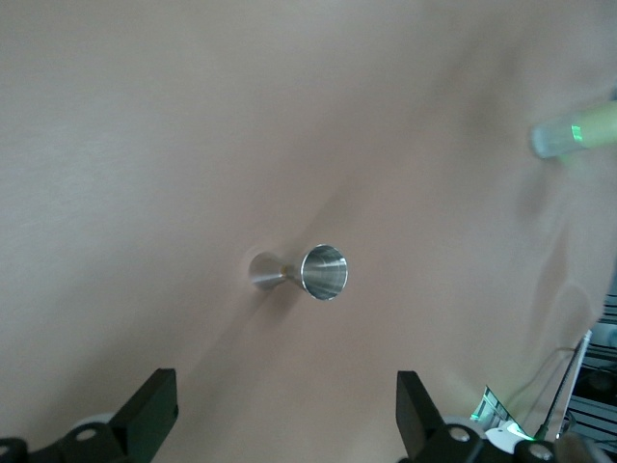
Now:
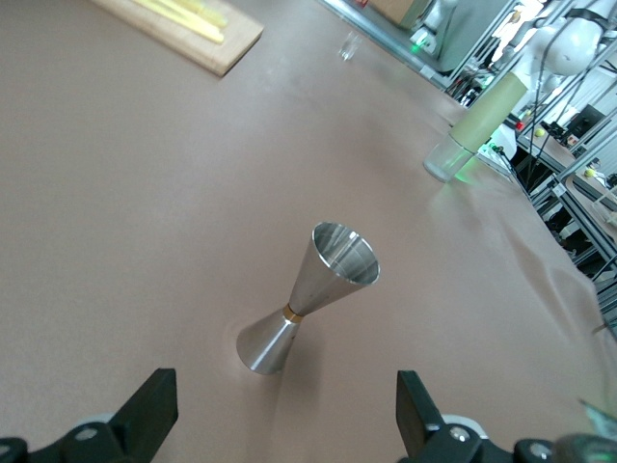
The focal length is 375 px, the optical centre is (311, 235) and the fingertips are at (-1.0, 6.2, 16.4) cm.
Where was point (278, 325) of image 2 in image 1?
[275, 272]
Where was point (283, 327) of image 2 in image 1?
[278, 275]
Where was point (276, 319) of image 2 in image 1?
[276, 267]
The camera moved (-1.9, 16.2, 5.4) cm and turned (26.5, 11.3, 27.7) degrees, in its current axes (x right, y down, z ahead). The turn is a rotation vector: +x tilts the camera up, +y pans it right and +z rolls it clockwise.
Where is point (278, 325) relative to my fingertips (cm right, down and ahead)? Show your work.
In image 1: (275, 272)
Lens distortion: small
Corrected for the turn = (275, 272) rotated by (-26.5, -11.3, -27.7) degrees = (261, 506)
Disparity in y = 506 - 325 = 181 px
Pixels from centre = 506 - 235 = 271 px
Depth = (focal length · move down - pixels from centre · move ahead) / disparity = (375 · 16.2 - 271 · 5.4) / 181 = (6075 - 1463.4) / 181 = 4611.6 / 181 = 25.5 cm
Right of the camera = (x - centre x) · depth / focal length = (278 - 311) · 25.5 / 375 = -2.2 cm
Down from the camera = (y - centre y) · depth / focal length = (325 - 235) · 25.5 / 375 = 6.1 cm
Offset = (right, down, depth) - fingertips = (-2.2, 6.1, 25.5) - (-1.0, 6.2, 16.4) = (-1.2, -0.1, 9.1) cm
Would closing now pinch that exact spot? no
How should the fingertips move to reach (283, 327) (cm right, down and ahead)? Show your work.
In image 1: (278, 275)
Lens distortion: small
Corrected for the turn = (278, 275) rotated by (-26.5, -11.3, -27.7) degrees = (266, 508)
Disparity in y = 508 - 327 = 181 px
Pixels from centre = 508 - 235 = 273 px
Depth = (focal length · move down - pixels from centre · move ahead) / disparity = (375 · 16.2 - 273 · 5.4) / 181 = (6075 - 1474.2) / 181 = 4600.8 / 181 = 25.4 cm
Right of the camera = (x - centre x) · depth / focal length = (283 - 311) · 25.4 / 375 = -1.9 cm
Down from the camera = (y - centre y) · depth / focal length = (327 - 235) · 25.4 / 375 = 6.2 cm
Offset = (right, down, depth) - fingertips = (-1.9, 6.2, 25.4) - (-1.0, 6.2, 16.4) = (-0.9, 0.0, 9.0) cm
Would closing now pinch that exact spot? no
